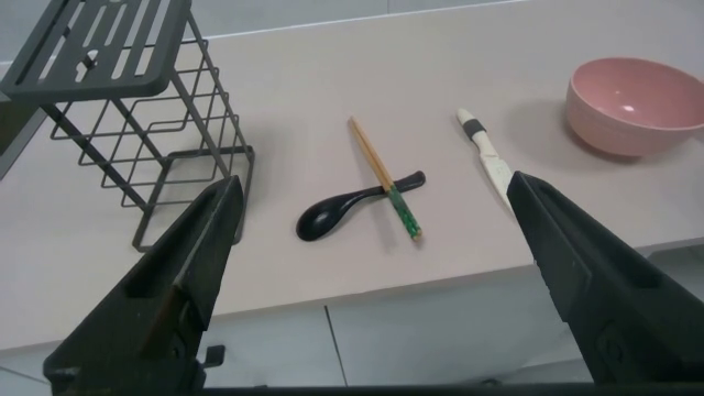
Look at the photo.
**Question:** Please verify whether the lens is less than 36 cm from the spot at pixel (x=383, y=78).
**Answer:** no

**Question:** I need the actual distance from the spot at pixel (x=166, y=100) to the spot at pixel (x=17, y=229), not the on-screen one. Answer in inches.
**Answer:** 10.7

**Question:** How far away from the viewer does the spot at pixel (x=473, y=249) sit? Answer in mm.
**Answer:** 378

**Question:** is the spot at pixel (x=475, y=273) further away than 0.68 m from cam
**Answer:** no

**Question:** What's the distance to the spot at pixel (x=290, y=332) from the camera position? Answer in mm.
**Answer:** 452

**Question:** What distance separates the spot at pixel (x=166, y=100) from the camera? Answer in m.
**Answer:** 0.586

